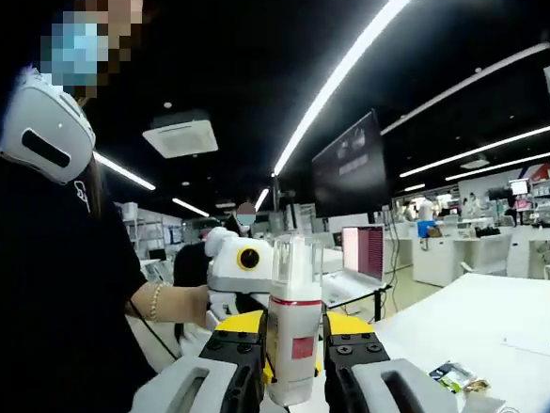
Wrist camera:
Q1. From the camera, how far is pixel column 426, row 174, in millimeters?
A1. 4534 mm.

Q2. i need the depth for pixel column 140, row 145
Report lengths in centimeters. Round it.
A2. 271 cm.

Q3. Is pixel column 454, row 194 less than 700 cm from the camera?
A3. Yes.

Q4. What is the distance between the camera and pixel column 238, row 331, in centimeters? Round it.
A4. 7 cm.

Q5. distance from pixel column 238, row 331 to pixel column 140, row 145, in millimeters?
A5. 3682 mm.

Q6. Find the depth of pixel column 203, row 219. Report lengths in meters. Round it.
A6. 5.54 m.

